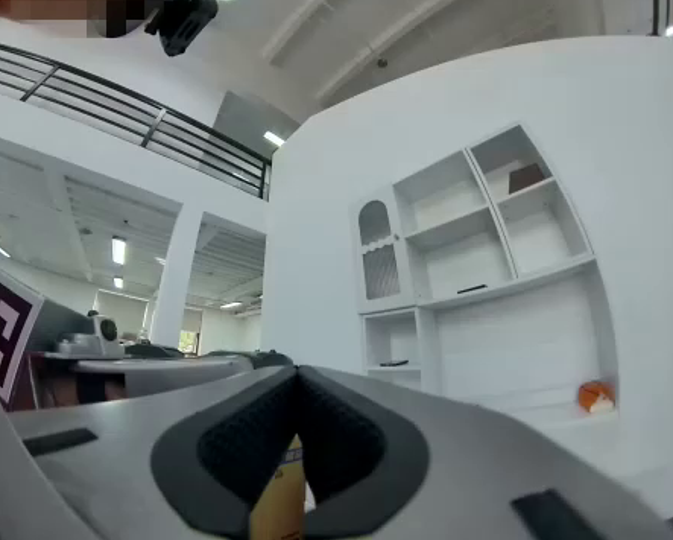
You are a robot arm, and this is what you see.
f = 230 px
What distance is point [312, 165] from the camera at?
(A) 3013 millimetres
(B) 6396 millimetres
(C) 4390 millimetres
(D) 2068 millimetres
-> (D) 2068 millimetres
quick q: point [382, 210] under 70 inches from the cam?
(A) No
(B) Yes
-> (B) Yes
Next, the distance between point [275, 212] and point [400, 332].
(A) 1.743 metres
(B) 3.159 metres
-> (A) 1.743 metres
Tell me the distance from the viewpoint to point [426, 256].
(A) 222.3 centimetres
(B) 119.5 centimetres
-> (B) 119.5 centimetres
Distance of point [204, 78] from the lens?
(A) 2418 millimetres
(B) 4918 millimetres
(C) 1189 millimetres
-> (A) 2418 millimetres
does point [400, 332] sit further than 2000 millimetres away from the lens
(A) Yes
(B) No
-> (B) No
